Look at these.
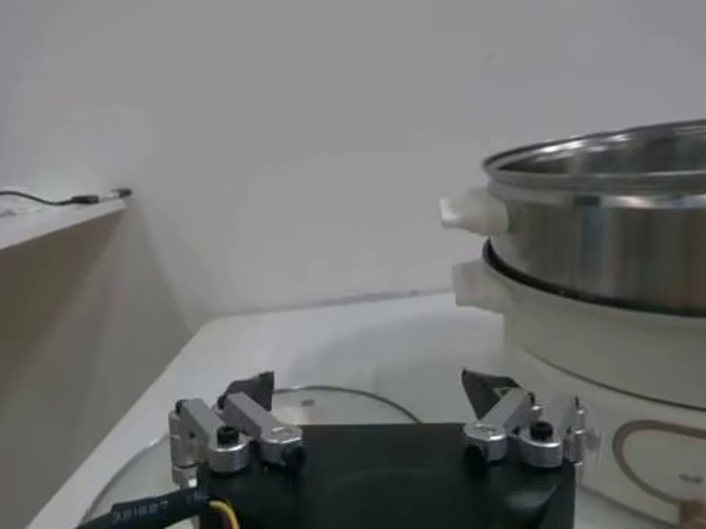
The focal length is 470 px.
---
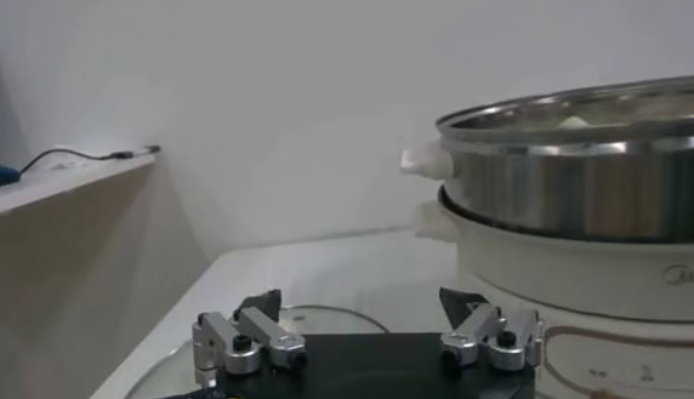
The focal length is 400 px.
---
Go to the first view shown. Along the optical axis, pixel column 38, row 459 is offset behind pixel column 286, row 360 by 0.287 metres.
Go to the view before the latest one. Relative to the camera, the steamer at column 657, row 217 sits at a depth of 0.227 metres.
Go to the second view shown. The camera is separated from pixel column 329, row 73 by 0.670 metres.
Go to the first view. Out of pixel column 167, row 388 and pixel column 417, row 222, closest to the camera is pixel column 167, row 388.
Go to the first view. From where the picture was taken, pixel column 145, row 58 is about 0.653 metres away.
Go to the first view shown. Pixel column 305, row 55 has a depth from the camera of 0.635 metres.
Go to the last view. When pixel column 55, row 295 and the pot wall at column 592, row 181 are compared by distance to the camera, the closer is the pot wall at column 592, row 181.
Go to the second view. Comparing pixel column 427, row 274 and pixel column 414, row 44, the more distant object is pixel column 414, row 44.
